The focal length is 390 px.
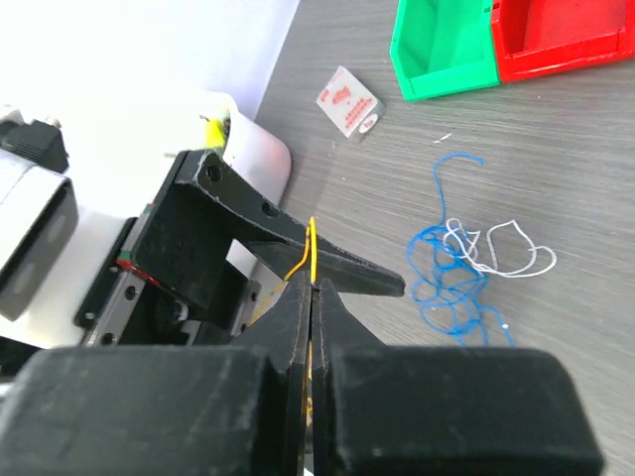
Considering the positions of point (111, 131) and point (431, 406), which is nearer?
point (431, 406)

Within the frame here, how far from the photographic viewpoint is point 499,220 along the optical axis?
425 millimetres

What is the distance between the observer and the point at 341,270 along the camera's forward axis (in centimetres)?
19.7

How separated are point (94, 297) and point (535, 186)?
414mm

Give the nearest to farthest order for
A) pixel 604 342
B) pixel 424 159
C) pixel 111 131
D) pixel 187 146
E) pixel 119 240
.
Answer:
pixel 119 240, pixel 604 342, pixel 424 159, pixel 111 131, pixel 187 146

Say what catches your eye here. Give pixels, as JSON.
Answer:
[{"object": "blue cable", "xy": [446, 283]}, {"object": "whitish cable", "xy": [501, 256]}]

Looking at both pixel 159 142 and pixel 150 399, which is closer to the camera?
pixel 150 399

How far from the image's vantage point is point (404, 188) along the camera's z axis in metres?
0.514

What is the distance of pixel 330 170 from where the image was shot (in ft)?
2.002

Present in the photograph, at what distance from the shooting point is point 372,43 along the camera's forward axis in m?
0.609

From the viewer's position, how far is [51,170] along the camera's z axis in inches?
4.75

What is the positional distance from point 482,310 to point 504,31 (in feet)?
0.966

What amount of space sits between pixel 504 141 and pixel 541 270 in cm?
15.2

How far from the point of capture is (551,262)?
1.259 feet

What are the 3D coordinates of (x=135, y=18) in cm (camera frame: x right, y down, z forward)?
(-31.1, -37.1, 65.1)

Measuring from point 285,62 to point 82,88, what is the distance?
357mm

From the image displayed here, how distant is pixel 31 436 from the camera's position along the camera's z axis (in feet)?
0.099

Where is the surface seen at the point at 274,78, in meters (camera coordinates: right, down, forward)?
(-0.088, -0.313, 0.763)
